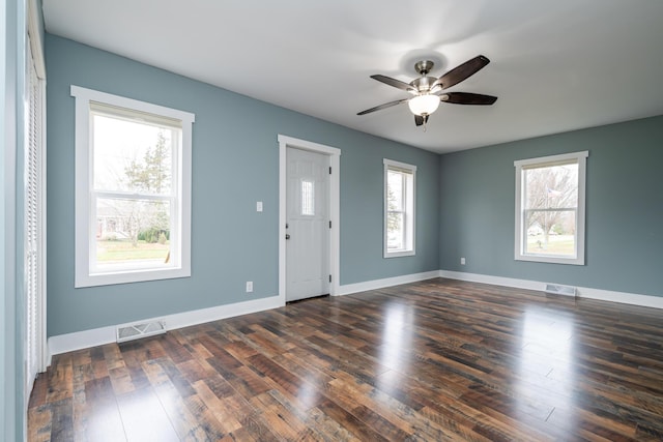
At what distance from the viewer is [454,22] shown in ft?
7.73

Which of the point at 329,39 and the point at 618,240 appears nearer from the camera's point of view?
the point at 329,39

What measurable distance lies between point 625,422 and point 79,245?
3928 mm

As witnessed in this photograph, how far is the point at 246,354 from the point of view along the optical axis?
2.61m

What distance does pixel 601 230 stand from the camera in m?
4.72

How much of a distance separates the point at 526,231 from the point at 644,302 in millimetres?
1745

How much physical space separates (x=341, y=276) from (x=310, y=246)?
27.6 inches

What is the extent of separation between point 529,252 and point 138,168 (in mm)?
5868

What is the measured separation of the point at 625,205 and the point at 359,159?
12.5ft

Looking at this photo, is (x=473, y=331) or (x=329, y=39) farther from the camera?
(x=473, y=331)

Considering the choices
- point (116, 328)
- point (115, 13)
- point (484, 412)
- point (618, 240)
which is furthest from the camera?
point (618, 240)

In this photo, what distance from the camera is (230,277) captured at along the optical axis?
3627mm

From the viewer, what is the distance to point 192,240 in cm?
333

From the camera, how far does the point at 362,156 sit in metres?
5.16

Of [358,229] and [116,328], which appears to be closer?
[116,328]

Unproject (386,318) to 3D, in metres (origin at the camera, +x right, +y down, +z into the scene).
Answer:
(0.63, 1.10, 3.63)

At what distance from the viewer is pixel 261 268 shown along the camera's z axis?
3.91m

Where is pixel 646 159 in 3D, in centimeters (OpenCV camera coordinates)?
(432, -84, 438)

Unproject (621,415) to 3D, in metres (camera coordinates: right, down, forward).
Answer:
(1.63, 1.10, 1.80)

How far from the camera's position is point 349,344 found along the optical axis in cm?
285

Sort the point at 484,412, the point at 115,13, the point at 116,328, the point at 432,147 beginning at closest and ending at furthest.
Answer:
the point at 484,412 < the point at 115,13 < the point at 116,328 < the point at 432,147

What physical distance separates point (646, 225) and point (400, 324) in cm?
385

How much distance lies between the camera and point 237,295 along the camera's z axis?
369cm
